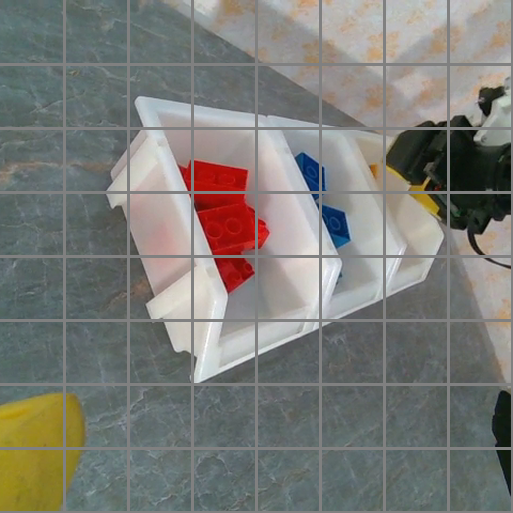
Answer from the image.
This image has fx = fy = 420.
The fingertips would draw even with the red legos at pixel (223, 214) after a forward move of 219 mm.
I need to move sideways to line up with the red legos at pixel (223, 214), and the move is 45 mm to the left.
